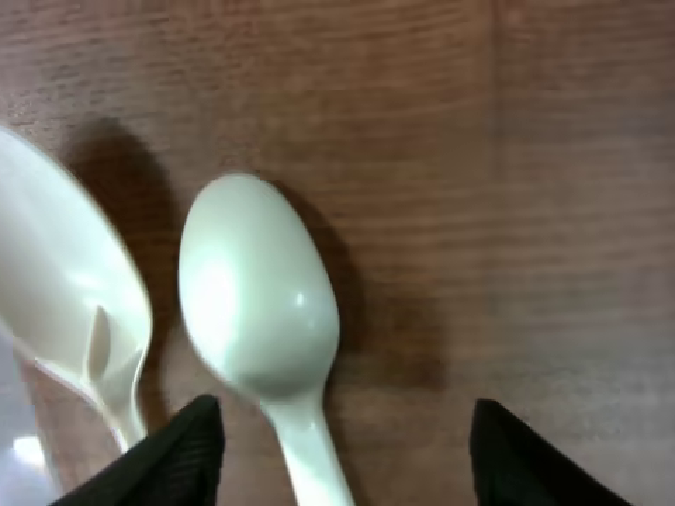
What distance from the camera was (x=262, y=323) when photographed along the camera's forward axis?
0.089 metres

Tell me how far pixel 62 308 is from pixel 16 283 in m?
0.010

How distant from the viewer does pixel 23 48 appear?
97mm

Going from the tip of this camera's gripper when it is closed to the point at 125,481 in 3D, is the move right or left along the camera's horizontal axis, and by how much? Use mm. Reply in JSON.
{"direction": "left", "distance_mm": 29}

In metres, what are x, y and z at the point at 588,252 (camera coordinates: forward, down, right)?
(0.098, 0.000, 0.055)

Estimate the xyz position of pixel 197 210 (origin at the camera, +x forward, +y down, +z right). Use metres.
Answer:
(0.096, -0.009, -0.029)

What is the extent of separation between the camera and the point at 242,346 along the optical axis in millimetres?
90

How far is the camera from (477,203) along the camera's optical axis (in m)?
0.097

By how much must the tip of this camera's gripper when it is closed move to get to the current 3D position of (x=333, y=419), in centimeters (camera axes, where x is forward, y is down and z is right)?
(1.8, 0.7, -0.2)

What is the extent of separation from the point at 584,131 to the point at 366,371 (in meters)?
0.071

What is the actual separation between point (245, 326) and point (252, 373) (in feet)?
0.035

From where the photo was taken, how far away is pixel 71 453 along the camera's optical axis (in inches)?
4.75

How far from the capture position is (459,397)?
4.27 inches

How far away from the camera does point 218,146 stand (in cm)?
9.9

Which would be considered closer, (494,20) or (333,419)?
(494,20)

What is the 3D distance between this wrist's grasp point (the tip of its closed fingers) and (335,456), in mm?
24

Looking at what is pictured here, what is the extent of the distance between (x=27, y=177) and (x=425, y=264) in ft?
0.273

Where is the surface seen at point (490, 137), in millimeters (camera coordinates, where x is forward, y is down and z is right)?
(94, -24, 32)

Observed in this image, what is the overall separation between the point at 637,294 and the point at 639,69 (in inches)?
1.87

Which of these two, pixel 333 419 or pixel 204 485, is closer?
pixel 204 485

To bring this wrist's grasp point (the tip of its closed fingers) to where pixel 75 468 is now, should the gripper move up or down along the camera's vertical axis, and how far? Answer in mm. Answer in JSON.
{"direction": "down", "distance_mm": 23}

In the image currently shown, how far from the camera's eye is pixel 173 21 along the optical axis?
93 millimetres

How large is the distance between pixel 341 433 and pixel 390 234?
0.052m

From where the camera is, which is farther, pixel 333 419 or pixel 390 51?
pixel 333 419

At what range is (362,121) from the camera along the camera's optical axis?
9.5cm
